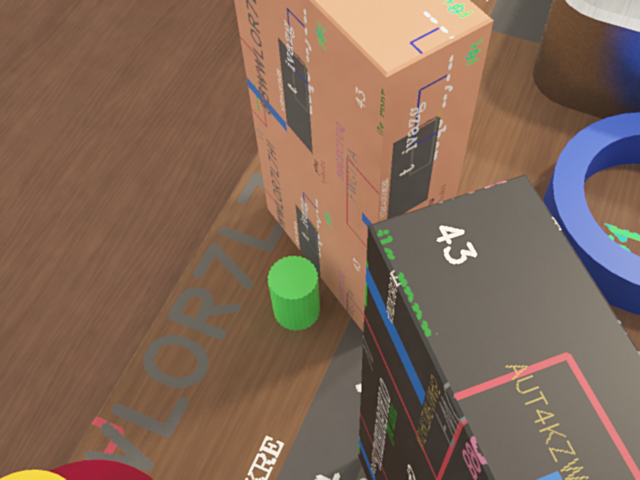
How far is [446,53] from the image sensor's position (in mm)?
206

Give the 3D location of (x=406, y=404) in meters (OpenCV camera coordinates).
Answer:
(0.021, 0.040, 0.183)

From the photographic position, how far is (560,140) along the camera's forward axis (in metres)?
0.40

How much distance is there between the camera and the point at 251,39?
0.27 meters

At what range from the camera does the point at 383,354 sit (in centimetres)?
19.1

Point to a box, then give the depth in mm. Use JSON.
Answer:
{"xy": [359, 117], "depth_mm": 226}

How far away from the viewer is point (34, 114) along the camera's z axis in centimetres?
138.0

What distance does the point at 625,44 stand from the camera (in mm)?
364

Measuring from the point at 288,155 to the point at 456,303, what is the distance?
168 mm

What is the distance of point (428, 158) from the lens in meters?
0.24

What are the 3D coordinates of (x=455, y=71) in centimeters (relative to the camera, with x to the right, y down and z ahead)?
(3.9, -4.9, 21.6)

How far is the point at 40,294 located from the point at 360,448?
99.3cm

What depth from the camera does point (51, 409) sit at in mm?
1079

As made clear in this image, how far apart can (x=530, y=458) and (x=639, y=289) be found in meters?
0.22

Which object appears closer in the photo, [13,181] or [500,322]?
[500,322]

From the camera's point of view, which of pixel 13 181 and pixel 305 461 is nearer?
pixel 305 461

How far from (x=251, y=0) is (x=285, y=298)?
126mm

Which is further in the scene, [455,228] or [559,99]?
[559,99]
